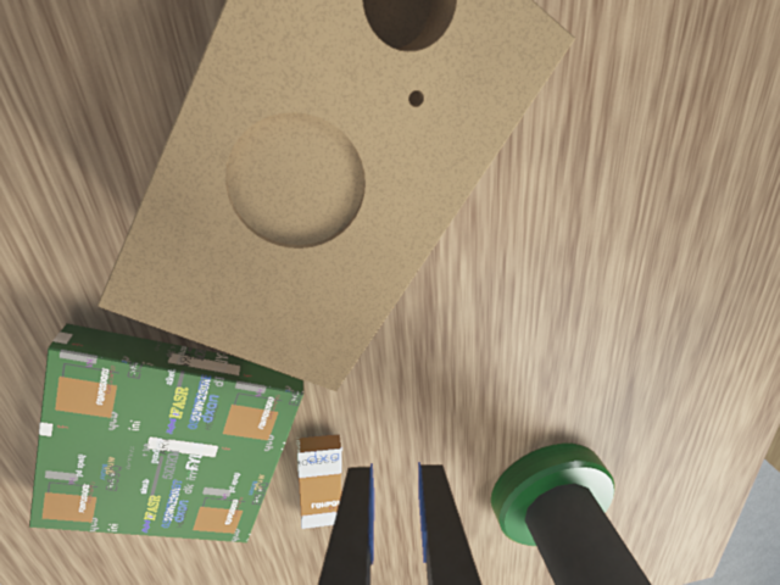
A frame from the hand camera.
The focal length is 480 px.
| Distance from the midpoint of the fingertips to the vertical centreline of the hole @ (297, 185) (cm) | 8 |
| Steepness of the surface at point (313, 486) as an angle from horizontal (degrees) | 0 |
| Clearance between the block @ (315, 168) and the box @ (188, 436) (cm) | 4 |
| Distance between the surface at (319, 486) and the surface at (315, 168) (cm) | 22 |
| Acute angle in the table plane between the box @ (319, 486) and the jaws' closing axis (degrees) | 85 |
